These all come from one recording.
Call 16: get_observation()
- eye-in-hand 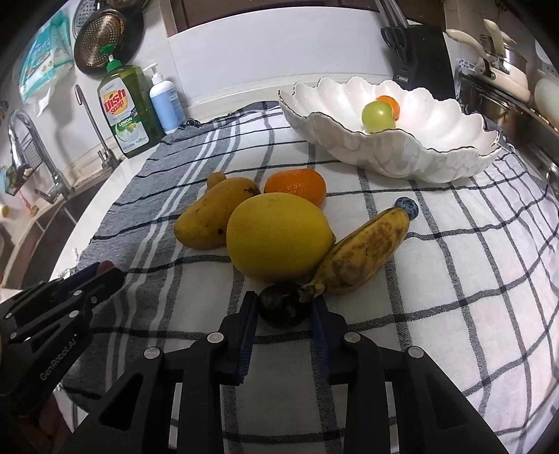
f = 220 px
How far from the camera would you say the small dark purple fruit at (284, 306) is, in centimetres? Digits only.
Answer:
10.5
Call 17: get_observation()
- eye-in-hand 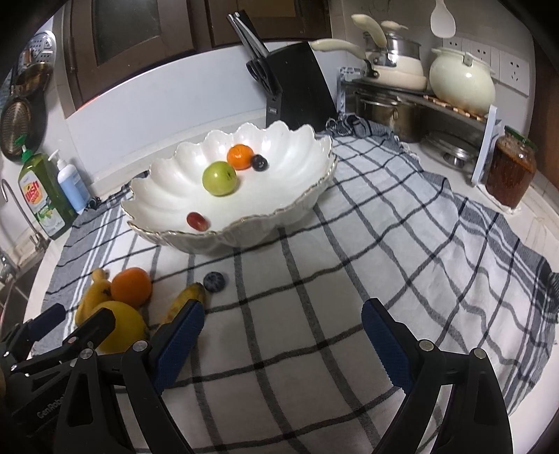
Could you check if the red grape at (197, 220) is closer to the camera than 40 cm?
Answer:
yep
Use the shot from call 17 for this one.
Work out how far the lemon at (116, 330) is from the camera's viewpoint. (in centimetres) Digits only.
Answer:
12.6
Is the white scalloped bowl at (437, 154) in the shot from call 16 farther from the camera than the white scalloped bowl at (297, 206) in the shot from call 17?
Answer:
nope
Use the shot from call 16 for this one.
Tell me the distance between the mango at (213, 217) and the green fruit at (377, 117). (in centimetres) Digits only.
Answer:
23.1
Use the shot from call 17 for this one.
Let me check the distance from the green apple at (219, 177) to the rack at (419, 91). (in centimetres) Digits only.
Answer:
47.2
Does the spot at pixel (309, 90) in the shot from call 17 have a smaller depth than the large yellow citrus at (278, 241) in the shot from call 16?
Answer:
nope
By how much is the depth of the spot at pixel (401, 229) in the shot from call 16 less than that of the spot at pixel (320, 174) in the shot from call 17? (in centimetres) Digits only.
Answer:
12.4
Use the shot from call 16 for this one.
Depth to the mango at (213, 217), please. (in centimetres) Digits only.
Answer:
14.8
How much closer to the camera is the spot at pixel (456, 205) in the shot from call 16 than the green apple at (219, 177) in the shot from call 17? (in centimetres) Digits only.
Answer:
11.1
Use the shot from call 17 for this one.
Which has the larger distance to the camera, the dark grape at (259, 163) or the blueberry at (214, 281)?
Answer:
dark grape
